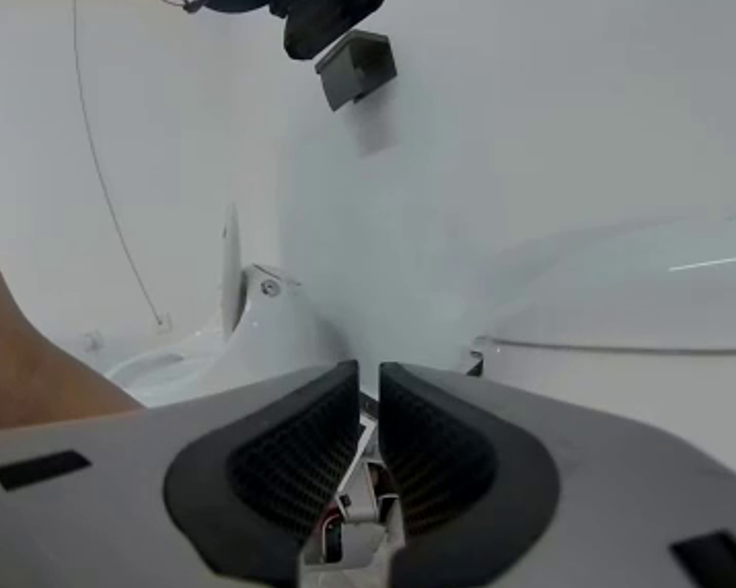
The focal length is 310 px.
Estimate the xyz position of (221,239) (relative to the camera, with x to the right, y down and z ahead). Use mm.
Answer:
(-851, -283, 1673)

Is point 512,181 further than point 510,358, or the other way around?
point 510,358

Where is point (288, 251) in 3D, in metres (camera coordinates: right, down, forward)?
(-0.354, -0.179, 1.356)

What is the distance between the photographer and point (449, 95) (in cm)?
51.6

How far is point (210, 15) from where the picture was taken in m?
1.312

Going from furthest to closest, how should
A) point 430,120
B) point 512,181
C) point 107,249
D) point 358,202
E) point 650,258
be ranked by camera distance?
point 107,249 > point 358,202 > point 430,120 > point 512,181 > point 650,258

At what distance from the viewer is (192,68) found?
1.351 metres

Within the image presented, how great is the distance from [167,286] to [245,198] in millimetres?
667

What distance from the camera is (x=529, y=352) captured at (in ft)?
1.843

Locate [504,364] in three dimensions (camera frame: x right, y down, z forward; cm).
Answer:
(27.2, 15.2, 61.5)

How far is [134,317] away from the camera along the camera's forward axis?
1.487 m

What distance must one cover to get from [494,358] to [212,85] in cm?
197.5

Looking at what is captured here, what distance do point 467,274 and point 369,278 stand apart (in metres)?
0.358

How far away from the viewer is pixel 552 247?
1.554 feet

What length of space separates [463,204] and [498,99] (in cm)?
21.6

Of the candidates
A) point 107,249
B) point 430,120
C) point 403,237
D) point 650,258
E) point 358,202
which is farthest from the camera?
point 107,249

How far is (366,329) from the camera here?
39.96 inches

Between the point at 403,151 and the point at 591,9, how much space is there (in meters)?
0.476

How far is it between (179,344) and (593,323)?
4.626 ft

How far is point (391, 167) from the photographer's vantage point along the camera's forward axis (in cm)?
71.1

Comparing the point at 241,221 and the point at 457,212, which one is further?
the point at 241,221

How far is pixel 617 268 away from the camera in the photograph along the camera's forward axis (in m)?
0.396

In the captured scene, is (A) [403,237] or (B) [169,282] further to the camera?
(B) [169,282]
